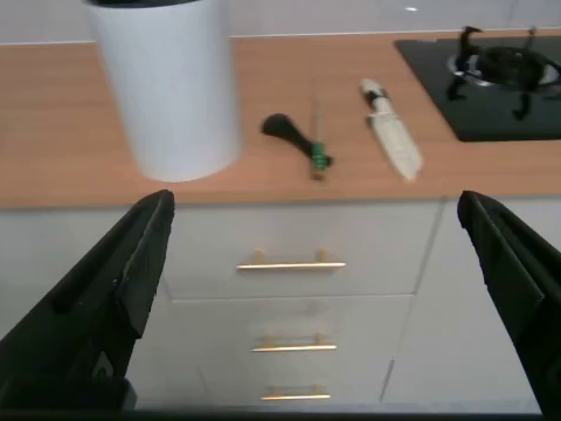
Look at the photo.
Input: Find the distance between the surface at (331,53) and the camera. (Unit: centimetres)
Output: roughly 73.4 cm
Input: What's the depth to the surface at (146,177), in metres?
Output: roughly 0.474 m
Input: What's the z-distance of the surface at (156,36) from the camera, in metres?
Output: roughly 0.362 m
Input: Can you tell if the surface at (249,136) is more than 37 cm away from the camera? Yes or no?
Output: yes
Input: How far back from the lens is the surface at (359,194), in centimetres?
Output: roughly 46.1 cm
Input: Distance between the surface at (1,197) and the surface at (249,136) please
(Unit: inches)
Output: roughly 12.4 in
